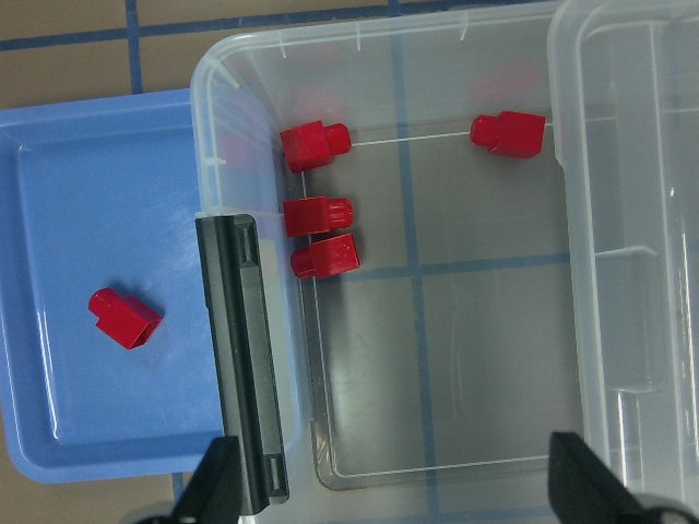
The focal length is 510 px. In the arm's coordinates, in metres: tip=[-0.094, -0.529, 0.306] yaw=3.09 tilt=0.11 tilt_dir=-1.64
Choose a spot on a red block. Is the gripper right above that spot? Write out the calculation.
Red block: pixel (127, 319)
Spot straight below the gripper: (368, 325)
Error right in the image ≈ -0.211 m
Error up in the image ≈ 0.013 m
Image right, in the arm's axes = (cos(yaw), sin(yaw)) = (cos(3.09), sin(3.09)) = (-0.999, 0.052)
Image up, in the arm's axes = (-sin(yaw), cos(yaw)) = (-0.052, -0.999)
Move = error right × image right + error up × image up = -0.211 × (-0.999, 0.052) + 0.013 × (-0.052, -0.999) = (0.210, -0.024) m
New position = tip + move = (-0.094, -0.529) + (0.210, -0.024) = (0.116, -0.553) m
Length of the move = √(0.210² + (-0.024)²) = 0.211 m
Lined up (within 0.02 m)? 0.211 ≥ 0.02, so no
